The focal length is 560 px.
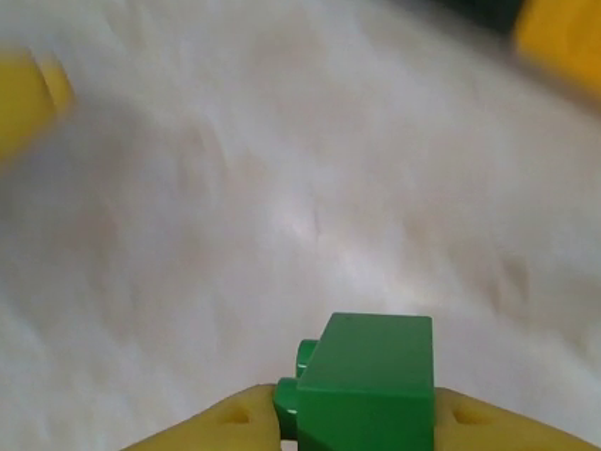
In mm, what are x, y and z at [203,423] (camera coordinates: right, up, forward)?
(-14, -28, 80)

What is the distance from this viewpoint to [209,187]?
8.76 inches

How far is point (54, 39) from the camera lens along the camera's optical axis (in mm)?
256

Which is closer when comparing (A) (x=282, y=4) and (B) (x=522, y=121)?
(B) (x=522, y=121)

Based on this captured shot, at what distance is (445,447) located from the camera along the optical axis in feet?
0.231

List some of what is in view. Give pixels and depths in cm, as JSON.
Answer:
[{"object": "green lego", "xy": [373, 390], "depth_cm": 7.2}]

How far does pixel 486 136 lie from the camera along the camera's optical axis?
0.193 m

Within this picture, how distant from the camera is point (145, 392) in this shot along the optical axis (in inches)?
8.60

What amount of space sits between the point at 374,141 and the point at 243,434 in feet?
0.482

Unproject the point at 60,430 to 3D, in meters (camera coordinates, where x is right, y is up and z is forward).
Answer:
(-0.094, -0.080, 0.227)

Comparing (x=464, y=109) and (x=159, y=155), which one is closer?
(x=464, y=109)

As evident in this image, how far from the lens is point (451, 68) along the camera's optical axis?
0.657ft

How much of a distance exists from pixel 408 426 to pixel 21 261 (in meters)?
0.217

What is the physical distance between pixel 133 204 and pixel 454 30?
0.470ft

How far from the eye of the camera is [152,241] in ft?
0.743

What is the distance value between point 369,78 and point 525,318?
0.103m

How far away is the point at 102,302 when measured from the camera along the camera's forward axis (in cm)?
22.9

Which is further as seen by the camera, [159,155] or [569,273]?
[159,155]
